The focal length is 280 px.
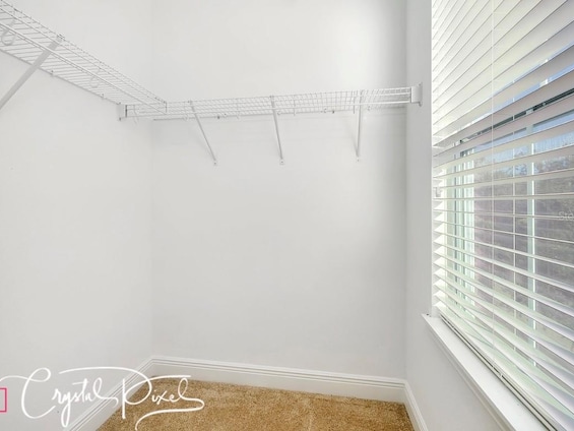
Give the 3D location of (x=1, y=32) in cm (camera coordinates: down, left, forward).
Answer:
(-69, 107, 102)

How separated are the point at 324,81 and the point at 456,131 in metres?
0.91

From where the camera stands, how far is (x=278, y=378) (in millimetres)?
1745

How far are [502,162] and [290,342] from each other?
1.49 m

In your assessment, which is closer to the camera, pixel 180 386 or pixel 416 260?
pixel 416 260

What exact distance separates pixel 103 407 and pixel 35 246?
94 cm

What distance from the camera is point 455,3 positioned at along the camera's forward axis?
40.2 inches

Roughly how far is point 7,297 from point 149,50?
1627 millimetres

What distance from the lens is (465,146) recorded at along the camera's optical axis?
3.23ft

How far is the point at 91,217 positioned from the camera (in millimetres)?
1425

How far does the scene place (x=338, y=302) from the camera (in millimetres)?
1707

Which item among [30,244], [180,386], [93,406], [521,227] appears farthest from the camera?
[180,386]

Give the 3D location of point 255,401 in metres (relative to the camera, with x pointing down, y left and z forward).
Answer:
(1.10, 0.19, 1.64)

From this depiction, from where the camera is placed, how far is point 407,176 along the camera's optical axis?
1.60m

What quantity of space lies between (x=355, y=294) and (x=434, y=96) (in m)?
1.14

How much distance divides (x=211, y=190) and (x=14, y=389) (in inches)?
49.9

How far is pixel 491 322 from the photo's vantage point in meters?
0.84

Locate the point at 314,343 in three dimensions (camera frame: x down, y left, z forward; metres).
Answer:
(0.80, -0.17, 1.73)

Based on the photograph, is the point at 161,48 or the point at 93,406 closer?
the point at 93,406

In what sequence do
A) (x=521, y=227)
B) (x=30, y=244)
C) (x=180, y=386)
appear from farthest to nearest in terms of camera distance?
(x=180, y=386), (x=30, y=244), (x=521, y=227)

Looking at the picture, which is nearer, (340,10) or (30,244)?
(30,244)

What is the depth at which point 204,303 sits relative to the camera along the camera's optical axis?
1834 millimetres

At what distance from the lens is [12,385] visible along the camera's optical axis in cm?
109
